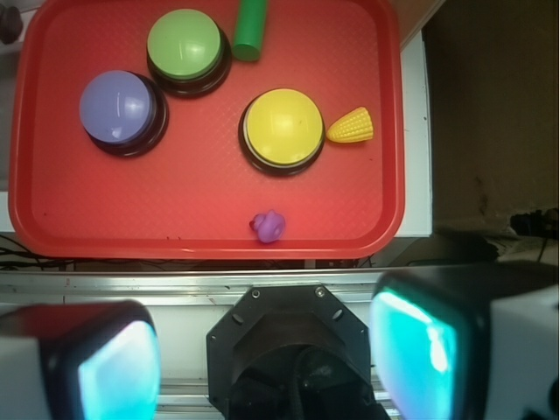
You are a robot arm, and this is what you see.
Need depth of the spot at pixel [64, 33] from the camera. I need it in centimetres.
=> 30.4 centimetres.
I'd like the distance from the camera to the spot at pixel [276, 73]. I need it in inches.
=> That's 12.3 inches.
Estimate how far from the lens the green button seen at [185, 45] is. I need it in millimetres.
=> 275 millimetres or so.
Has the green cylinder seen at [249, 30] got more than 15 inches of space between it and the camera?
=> No.
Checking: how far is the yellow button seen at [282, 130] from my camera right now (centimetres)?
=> The depth is 27.7 centimetres.
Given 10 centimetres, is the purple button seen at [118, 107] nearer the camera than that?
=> No.
